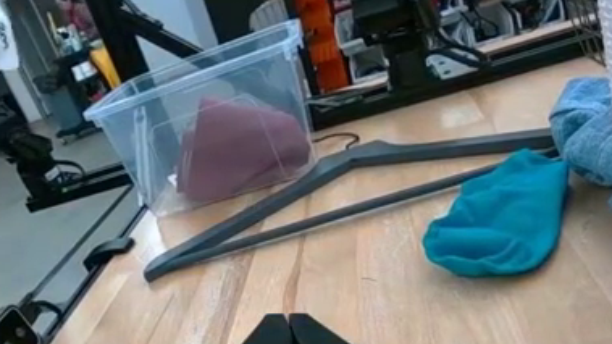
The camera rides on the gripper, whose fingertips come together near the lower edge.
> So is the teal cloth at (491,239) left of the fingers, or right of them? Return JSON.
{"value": "right"}
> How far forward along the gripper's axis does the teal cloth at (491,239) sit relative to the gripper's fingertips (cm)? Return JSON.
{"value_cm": 22.7}
